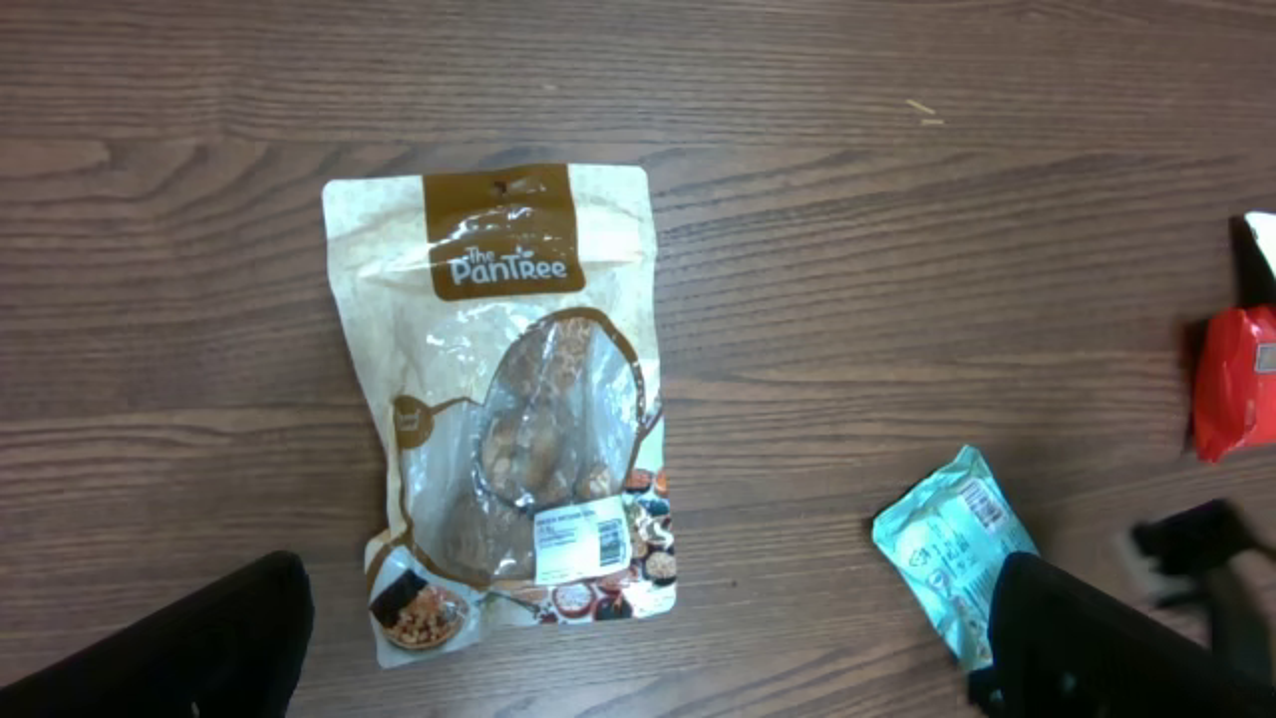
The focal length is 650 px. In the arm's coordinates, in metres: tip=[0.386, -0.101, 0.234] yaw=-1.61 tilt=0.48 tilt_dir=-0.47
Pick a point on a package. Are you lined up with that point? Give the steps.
Package: pixel (493, 262)
Where the gripper would land: (541, 419)
Error right in the picture ≈ -0.023 m
Error up in the picture ≈ 0.073 m
Picture right, in the arm's axes = (cos(yaw), sin(yaw)) = (cos(-1.61), sin(-1.61)) = (-0.039, -0.999)
Picture up, in the arm's axes = (-sin(yaw), cos(yaw)) = (0.999, -0.039)
Move = error right × picture right + error up × picture up = -0.023 × (-0.039, -0.999) + 0.073 × (0.999, -0.039) = (0.074, 0.020) m
Target = tip + move = (0.386, -0.101) + (0.074, 0.020) = (0.460, -0.081) m
Distance to move = √(0.074² + 0.020²) = 0.077 m
Lined up (within 0.02 m)? 0.077 ≥ 0.02, so no
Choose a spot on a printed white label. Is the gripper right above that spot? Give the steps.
Printed white label: pixel (583, 531)
Where the gripper would land: (541, 419)
Error right in the picture ≈ 0.021 m
Error up in the picture ≈ -0.055 m
Picture right, in the arm's axes = (cos(yaw), sin(yaw)) = (cos(-1.61), sin(-1.61)) = (-0.039, -0.999)
Picture up, in the arm's axes = (-sin(yaw), cos(yaw)) = (0.999, -0.039)
Move = error right × picture right + error up × picture up = 0.021 × (-0.039, -0.999) + (-0.055) × (0.999, -0.039) = (-0.056, -0.019) m
Target = tip + move = (0.386, -0.101) + (-0.056, -0.019) = (0.330, -0.120) m
Distance to move = √((-0.056)² + (-0.019)²) = 0.059 m
Lined up (within 0.02 m)? 0.059 ≥ 0.02, so no
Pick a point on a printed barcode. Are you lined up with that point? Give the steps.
Printed barcode: pixel (981, 505)
Where the gripper would land: (541, 419)
Error right in the picture ≈ 0.257 m
Error up in the picture ≈ -0.055 m
Picture right, in the arm's axes = (cos(yaw), sin(yaw)) = (cos(-1.61), sin(-1.61)) = (-0.039, -0.999)
Picture up, in the arm's axes = (-sin(yaw), cos(yaw)) = (0.999, -0.039)
Move = error right × picture right + error up × picture up = 0.257 × (-0.039, -0.999) + (-0.055) × (0.999, -0.039) = (-0.065, -0.255) m
Target = tip + move = (0.386, -0.101) + (-0.065, -0.255) = (0.321, -0.356) m
Distance to move = √((-0.065)² + (-0.255)²) = 0.263 m
Lined up (within 0.02 m)? 0.263 ≥ 0.02, so no
